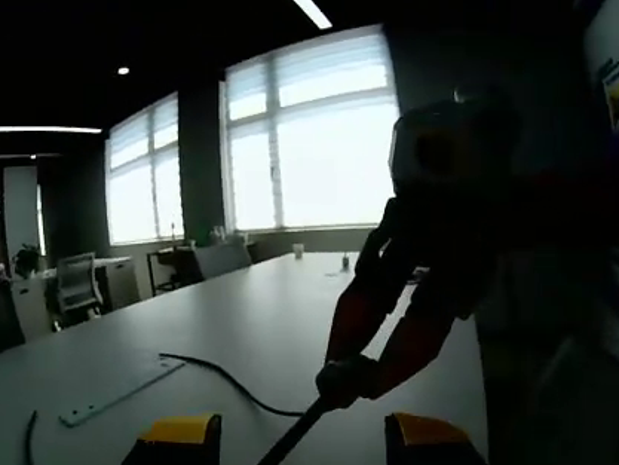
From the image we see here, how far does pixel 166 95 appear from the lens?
3.655m

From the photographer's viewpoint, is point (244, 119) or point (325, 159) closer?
point (325, 159)

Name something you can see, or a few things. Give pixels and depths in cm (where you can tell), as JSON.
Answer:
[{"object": "cable", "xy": [242, 389]}, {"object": "gland", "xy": [342, 382], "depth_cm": 12.4}, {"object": "strip", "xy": [120, 391], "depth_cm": 44.9}]

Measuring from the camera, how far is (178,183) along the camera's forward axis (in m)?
3.600

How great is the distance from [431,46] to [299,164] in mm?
1604

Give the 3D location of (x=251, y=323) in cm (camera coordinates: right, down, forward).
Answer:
(-15.9, 24.6, 82.5)

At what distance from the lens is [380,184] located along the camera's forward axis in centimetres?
253.2

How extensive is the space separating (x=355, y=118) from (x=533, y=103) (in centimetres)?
150.4

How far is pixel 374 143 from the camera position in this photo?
8.267 feet

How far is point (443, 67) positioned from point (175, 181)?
10.573ft

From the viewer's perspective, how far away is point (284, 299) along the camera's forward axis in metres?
1.048

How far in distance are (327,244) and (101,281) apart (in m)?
2.613

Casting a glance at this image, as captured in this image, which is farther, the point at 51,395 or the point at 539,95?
the point at 539,95

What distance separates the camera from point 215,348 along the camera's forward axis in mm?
658

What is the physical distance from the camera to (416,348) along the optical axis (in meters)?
0.148

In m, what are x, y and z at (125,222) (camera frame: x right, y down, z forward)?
(-2.854, -0.245, 4.315)

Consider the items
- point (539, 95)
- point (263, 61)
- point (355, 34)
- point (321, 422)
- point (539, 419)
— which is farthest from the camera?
point (263, 61)

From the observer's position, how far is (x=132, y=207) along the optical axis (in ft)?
13.746
